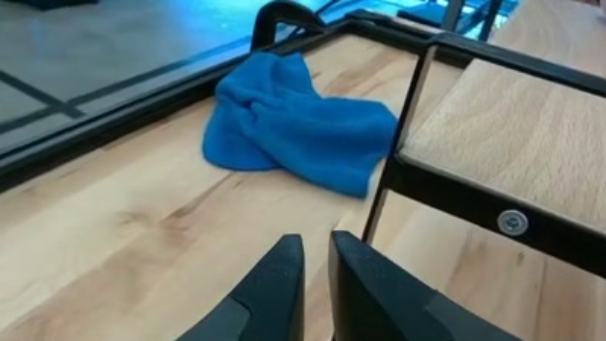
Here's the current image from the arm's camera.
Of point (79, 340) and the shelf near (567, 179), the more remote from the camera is point (79, 340).
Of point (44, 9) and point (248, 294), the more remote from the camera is point (44, 9).
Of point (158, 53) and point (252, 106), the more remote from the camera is point (158, 53).
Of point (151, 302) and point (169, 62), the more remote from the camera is point (169, 62).
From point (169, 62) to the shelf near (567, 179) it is 2757 millimetres.
